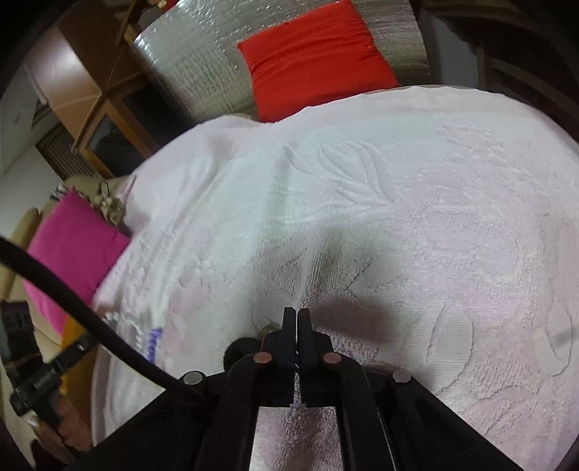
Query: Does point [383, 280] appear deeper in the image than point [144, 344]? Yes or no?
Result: No
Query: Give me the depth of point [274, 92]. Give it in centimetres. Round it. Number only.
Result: 48
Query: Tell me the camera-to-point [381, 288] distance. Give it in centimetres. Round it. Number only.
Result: 13
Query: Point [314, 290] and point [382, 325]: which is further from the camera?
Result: point [314, 290]
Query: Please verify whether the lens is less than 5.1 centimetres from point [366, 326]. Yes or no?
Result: No
